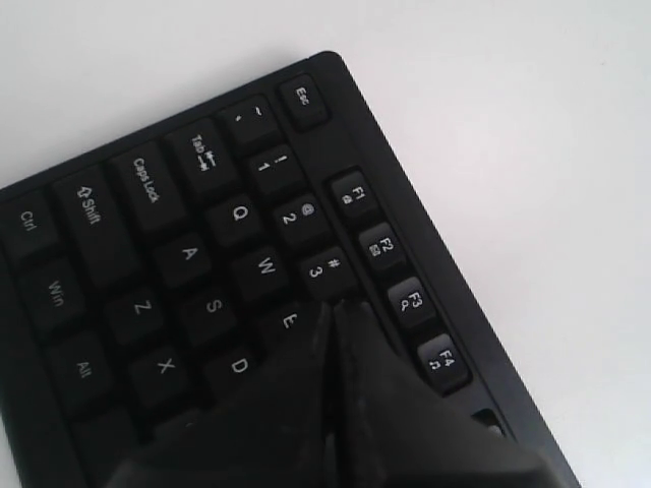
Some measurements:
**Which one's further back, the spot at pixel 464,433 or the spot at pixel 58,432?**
spot at pixel 58,432

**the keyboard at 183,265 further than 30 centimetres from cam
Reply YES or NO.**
NO

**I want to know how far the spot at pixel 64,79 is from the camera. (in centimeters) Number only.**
18.7

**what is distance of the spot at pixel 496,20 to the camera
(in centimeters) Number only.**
20.4

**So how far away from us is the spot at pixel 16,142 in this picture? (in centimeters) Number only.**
18.0

